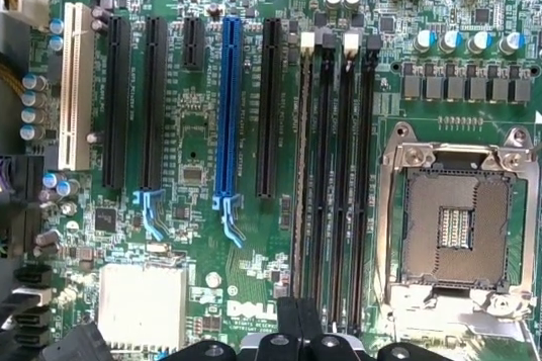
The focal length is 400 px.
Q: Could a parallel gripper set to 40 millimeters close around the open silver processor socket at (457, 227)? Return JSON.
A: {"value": false}
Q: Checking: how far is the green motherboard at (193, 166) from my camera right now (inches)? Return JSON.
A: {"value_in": 8.4}
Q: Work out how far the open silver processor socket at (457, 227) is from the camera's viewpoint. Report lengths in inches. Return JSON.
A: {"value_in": 7.8}
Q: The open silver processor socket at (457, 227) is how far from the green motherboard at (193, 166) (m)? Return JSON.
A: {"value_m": 0.139}
